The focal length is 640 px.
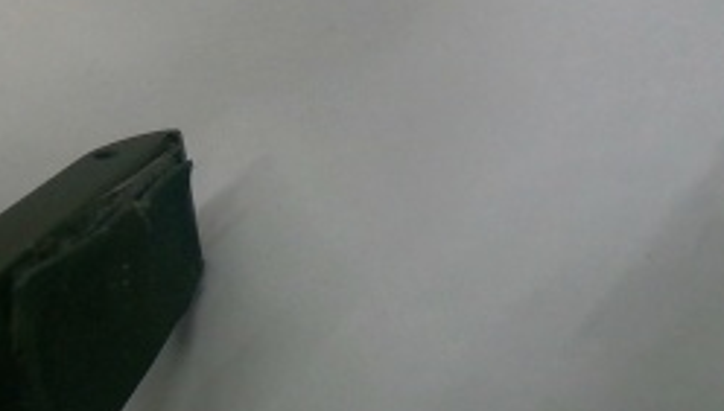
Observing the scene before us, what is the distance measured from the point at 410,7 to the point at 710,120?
0.059 m

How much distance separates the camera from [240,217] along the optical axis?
10.6 cm

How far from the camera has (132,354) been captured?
0.255 feet

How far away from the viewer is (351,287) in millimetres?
100

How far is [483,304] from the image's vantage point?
96 millimetres

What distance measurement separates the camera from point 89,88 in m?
0.117

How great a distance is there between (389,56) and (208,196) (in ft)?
0.130

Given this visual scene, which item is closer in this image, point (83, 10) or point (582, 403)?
point (582, 403)

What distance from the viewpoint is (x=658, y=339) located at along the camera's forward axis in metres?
0.092

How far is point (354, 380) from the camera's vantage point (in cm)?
9.5

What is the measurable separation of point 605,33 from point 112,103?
0.293ft

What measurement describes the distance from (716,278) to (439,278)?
1.74 inches

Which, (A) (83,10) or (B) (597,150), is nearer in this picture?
(B) (597,150)

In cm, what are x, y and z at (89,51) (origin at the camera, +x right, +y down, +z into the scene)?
(-4.8, -2.8, 12.0)

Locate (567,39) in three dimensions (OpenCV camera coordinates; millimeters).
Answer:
(38, -31, 113)

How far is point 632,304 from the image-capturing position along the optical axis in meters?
0.094

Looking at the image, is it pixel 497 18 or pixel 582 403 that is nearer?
pixel 582 403

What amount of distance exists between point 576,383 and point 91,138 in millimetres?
88

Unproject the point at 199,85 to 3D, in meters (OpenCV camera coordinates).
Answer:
(-0.028, -0.021, 0.116)

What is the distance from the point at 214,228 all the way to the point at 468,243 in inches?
1.59

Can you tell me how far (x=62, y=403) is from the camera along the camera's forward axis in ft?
0.217
